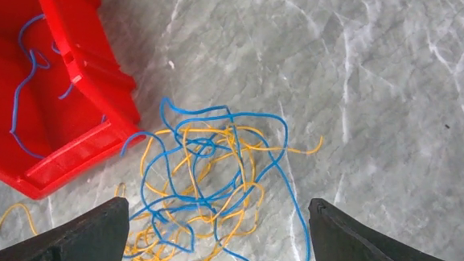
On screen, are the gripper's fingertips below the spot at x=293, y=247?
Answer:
No.
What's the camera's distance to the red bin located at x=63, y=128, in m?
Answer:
0.326 m.
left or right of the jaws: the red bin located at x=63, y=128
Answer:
Left.
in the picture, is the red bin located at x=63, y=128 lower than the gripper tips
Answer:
No.
